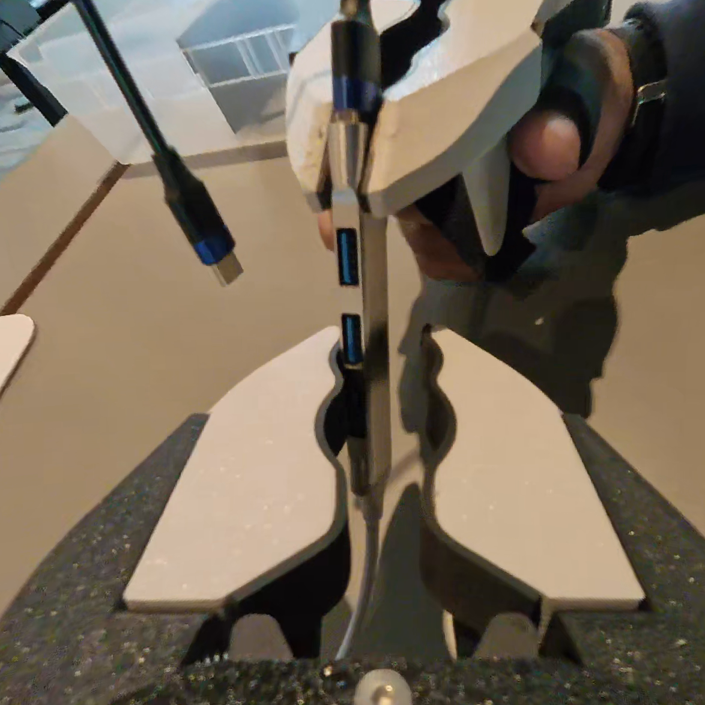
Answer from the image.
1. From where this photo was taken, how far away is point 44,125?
Close to 322.8 centimeters.
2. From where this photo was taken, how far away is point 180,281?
Close to 33.2 centimeters.
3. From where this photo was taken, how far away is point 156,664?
Close to 5.6 centimeters.
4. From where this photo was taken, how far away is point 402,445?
Close to 20.4 centimeters.
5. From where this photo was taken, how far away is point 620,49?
Close to 19.3 centimeters.
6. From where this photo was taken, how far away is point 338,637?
Close to 16.8 centimeters.
